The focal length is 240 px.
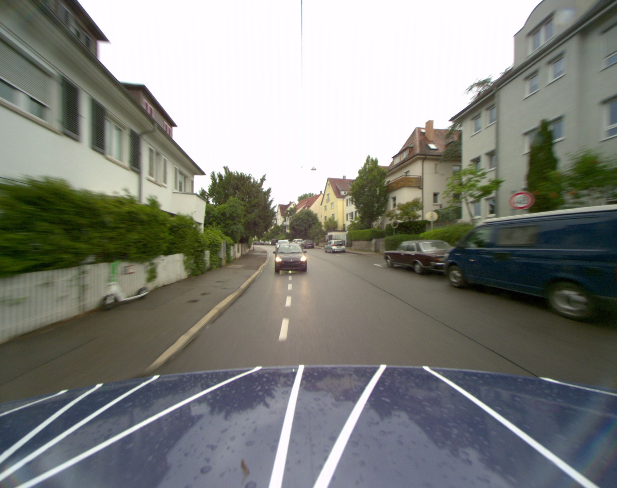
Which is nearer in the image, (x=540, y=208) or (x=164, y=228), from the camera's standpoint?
(x=164, y=228)

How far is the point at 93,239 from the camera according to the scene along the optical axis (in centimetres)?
498

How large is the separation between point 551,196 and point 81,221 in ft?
42.7

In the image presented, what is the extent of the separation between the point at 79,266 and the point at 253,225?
787 inches

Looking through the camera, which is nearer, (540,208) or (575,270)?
(575,270)

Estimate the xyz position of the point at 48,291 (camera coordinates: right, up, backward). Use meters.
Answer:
(-4.58, -0.83, -4.13)

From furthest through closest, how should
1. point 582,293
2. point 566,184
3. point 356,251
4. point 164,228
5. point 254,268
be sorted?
1. point 356,251
2. point 254,268
3. point 566,184
4. point 164,228
5. point 582,293

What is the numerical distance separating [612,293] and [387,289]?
4.81 m

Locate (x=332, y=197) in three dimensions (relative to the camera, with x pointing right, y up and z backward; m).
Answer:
(5.78, 11.30, -59.48)

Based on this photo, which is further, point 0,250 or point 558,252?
point 558,252

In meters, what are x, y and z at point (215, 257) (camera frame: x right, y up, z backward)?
(-5.01, -0.73, -12.79)

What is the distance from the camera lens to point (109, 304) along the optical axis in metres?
5.18

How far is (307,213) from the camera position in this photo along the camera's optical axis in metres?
59.9

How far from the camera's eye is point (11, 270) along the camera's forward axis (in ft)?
12.4

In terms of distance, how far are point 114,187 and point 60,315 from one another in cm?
553

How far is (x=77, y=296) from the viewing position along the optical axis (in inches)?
186

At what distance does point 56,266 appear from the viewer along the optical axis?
4170mm

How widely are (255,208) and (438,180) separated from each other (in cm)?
1923

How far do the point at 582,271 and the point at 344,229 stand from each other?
44.2m

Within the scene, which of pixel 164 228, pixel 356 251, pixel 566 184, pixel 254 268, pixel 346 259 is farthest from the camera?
pixel 356 251

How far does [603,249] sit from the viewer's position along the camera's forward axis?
13.1ft

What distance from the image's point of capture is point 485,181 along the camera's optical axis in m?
15.5

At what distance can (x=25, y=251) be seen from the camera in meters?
3.72
